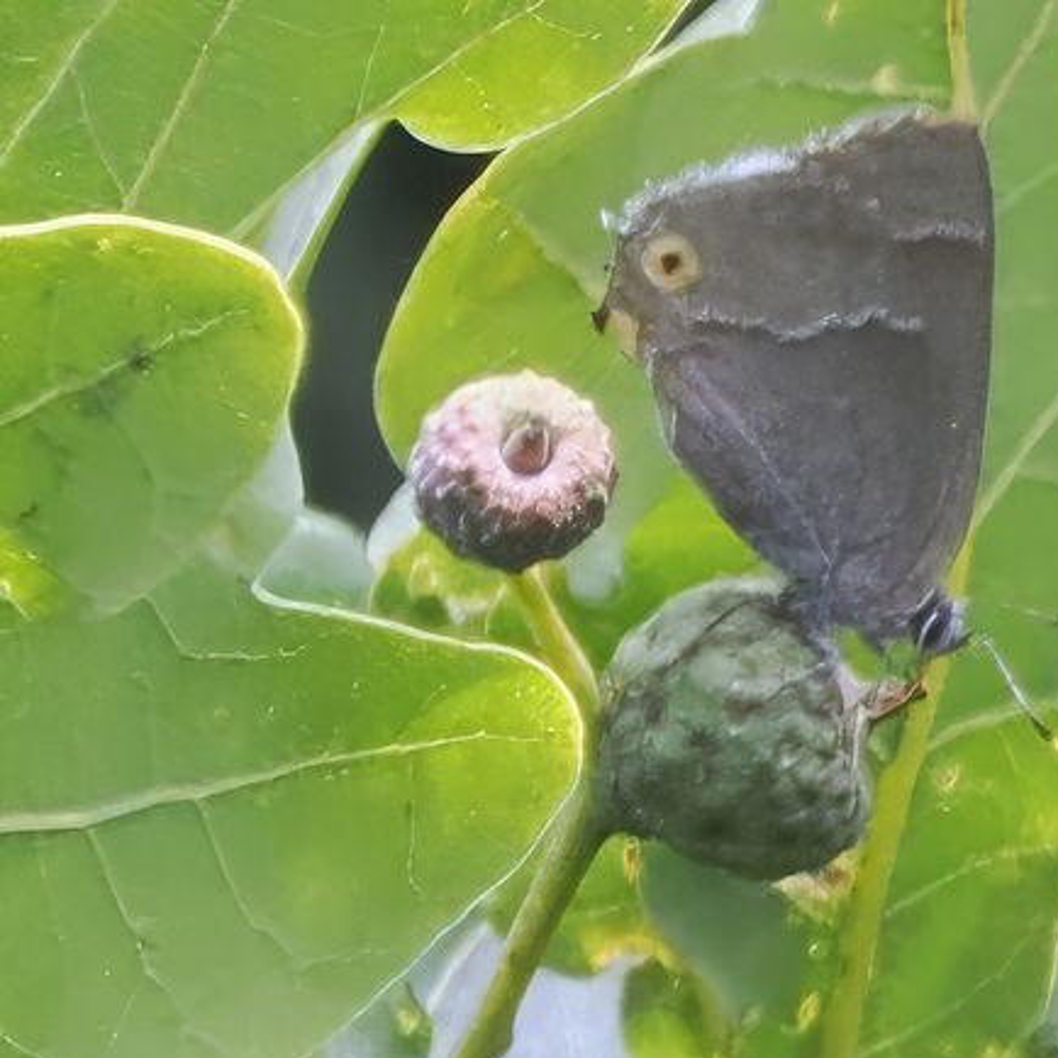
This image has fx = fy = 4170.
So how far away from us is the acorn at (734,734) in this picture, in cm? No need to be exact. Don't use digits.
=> Fifteen centimetres.
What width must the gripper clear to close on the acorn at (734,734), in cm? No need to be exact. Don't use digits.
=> One centimetre.
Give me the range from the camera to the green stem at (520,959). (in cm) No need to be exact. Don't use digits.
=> Fourteen centimetres.
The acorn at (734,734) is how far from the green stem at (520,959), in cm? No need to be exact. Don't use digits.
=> One centimetre.
